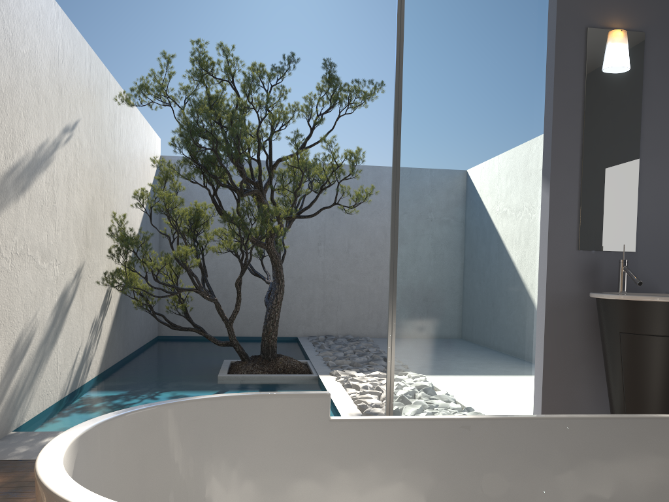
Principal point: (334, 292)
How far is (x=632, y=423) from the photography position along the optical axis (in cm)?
173

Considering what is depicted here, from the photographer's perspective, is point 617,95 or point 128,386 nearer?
point 617,95

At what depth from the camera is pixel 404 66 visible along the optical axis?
3.30m

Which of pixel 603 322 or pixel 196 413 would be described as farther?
pixel 603 322

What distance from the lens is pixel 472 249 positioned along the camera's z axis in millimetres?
3395

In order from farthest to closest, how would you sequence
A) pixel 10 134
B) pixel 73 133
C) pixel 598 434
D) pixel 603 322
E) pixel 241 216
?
pixel 241 216 > pixel 73 133 > pixel 10 134 > pixel 603 322 > pixel 598 434

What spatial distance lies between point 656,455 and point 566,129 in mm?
2162

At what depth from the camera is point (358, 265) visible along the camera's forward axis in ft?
30.3

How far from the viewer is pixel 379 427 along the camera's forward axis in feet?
5.37

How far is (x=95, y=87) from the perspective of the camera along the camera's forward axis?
532 cm

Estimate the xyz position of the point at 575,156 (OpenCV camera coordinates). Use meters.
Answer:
(1.39, -0.79, 3.33)

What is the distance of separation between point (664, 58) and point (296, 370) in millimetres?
4157

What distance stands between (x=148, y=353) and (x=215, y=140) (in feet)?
11.3

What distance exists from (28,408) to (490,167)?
3.38 meters

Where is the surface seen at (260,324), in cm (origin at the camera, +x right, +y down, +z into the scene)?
(-117, 50, 908)

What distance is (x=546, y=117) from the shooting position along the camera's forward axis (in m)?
3.37

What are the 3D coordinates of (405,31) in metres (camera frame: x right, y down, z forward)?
(0.40, -1.49, 3.29)

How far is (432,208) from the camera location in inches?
132

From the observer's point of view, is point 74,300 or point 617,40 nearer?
point 617,40

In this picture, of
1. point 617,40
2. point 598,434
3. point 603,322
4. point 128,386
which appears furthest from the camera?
point 128,386

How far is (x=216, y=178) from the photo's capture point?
5343mm

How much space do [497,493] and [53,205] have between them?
12.7 feet

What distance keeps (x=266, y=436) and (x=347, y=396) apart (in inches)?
133
